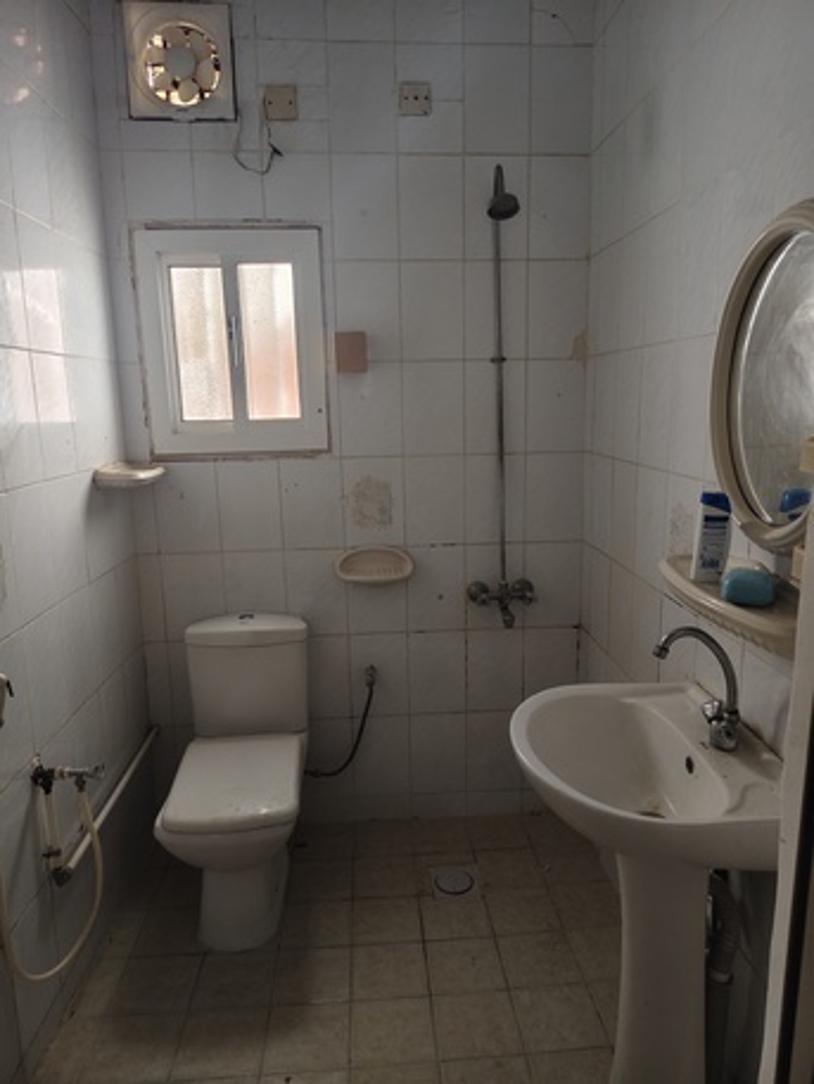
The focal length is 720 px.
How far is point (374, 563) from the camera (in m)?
2.28
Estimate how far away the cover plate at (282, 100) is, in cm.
210.7
